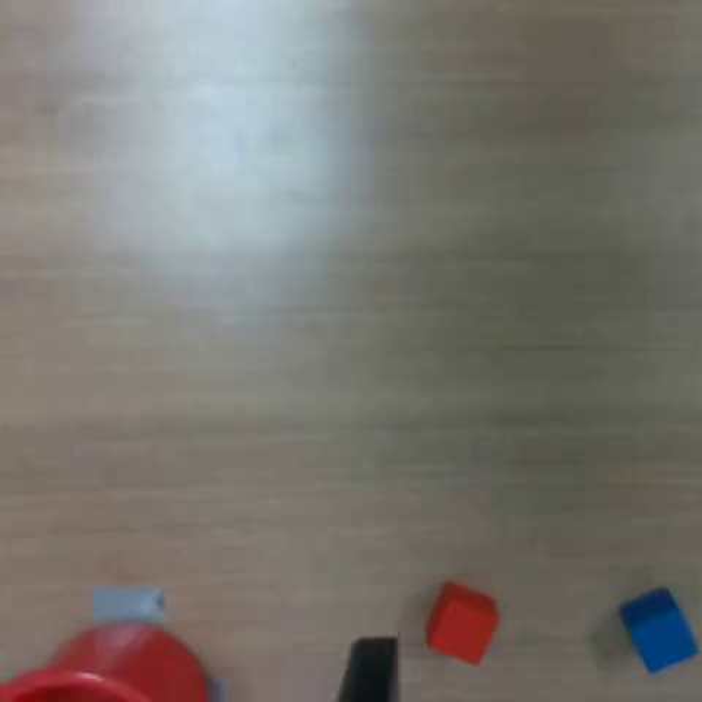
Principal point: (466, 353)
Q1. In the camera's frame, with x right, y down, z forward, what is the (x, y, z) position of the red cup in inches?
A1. (-5.7, 5.0, 14.7)

